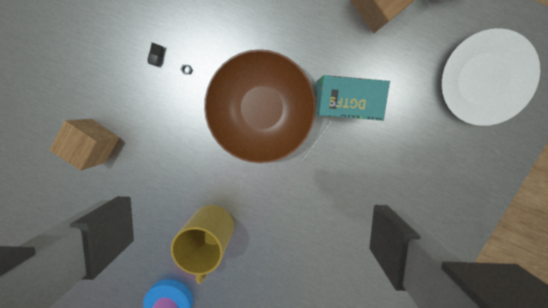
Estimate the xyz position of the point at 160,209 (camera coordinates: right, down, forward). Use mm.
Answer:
(-207, 101, 481)

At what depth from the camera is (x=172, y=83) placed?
0.44m

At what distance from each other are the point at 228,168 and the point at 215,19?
0.24 metres

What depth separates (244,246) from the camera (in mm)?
487

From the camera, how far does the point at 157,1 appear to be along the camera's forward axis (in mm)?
416

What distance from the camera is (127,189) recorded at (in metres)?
0.48

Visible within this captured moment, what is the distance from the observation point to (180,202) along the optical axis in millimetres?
477

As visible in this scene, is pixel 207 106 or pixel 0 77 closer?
pixel 207 106

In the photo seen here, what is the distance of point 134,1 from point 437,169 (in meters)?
0.57

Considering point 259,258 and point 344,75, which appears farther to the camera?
point 259,258

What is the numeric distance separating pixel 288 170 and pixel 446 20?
33.8cm

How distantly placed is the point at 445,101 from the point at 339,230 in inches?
10.72

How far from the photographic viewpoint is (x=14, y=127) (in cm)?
46.5

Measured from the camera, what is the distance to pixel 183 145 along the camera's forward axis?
0.46 m

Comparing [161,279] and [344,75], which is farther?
[161,279]

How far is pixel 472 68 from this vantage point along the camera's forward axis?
1.343ft

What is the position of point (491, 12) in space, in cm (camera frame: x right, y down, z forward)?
(32.9, -21.4, 39.7)
